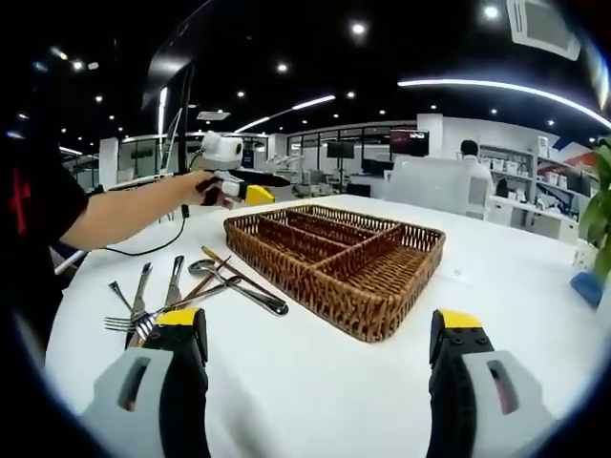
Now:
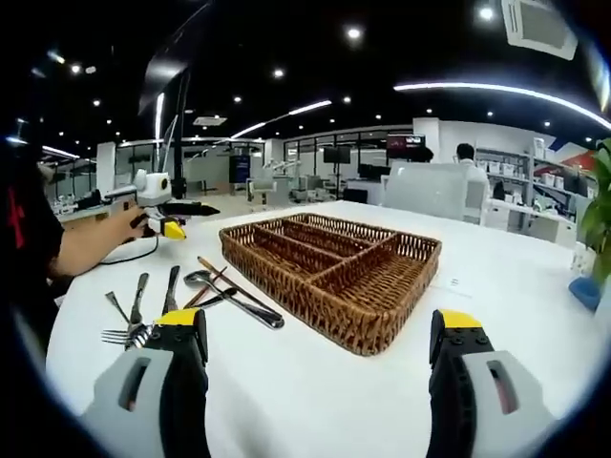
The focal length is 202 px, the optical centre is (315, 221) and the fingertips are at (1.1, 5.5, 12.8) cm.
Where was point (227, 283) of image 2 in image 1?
[231, 271]
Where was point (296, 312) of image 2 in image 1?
[301, 299]
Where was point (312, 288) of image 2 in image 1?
[317, 273]
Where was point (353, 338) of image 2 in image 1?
[358, 324]
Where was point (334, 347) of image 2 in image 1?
[338, 333]
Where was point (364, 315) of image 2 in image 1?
[369, 299]
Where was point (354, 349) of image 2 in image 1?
[359, 335]
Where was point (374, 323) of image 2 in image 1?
[379, 309]
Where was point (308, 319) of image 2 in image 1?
[313, 305]
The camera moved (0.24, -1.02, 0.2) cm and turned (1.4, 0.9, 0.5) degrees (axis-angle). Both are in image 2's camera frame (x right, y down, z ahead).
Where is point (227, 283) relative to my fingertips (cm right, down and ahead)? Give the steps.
Same point in image 1: (231, 271)
Lens distortion: small
Corrected for the turn = (231, 271) rotated by (-1.4, -0.9, -0.5) degrees = (227, 277)
Disparity in y = 277 - 283 = -6 px, too small to triangulate
Depth by eye ≈ 27.8 cm
Right of the camera ≈ -13.5 cm
Down from the camera ≈ 9.4 cm
From the fingertips = (right, down, depth) - fingertips = (-13.5, 9.4, 27.8) - (1.1, 5.5, 12.8) = (-14.6, 3.9, 15.0) cm
Would closing now pinch that exact spot? no
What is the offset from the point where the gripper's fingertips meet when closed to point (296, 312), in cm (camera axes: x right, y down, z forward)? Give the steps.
Same point in image 1: (301, 299)
Lens distortion: small
Corrected for the turn = (301, 299) rotated by (-1.4, -0.9, -0.5) degrees = (298, 305)
Disparity in y = 305 - 312 = -7 px, too small to triangulate
Depth by eye ≈ 21.4 cm
Right of the camera ≈ -2.2 cm
Down from the camera ≈ 10.4 cm
From the fingertips = (right, down, depth) - fingertips = (-2.2, 10.4, 21.4) - (1.1, 5.5, 12.8) = (-3.3, 4.9, 8.6) cm
Would closing now pinch that exact spot? no
